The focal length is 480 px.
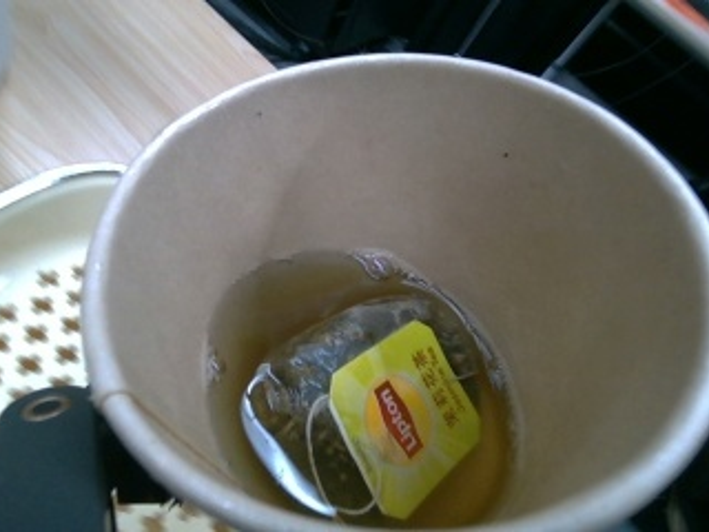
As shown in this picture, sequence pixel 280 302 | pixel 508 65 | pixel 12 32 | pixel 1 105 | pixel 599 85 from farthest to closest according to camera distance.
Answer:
pixel 508 65 → pixel 599 85 → pixel 12 32 → pixel 1 105 → pixel 280 302

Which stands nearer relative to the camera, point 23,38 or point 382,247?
point 382,247

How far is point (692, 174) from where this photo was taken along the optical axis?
167.8 cm

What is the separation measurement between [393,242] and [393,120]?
4.6cm

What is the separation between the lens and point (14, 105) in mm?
320

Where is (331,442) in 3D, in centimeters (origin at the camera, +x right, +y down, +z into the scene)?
(-0.5, 3.8, 10.3)

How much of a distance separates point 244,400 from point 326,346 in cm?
2.4

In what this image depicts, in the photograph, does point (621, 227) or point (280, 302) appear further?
point (280, 302)

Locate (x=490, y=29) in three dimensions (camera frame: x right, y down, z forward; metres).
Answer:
(0.535, -0.930, 1.922)

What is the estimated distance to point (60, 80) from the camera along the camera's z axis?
0.35 metres

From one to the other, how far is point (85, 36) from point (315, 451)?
1.403ft

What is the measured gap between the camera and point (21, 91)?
329 mm

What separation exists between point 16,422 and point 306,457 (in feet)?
0.18

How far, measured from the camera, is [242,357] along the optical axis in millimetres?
123

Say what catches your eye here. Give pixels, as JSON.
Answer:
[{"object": "yellow Lipton tag", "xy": [402, 417]}, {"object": "wet tea bag", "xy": [346, 366]}]

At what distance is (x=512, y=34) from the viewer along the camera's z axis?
1.90 meters

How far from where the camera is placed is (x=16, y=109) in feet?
1.05

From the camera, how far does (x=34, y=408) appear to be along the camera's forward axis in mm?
66
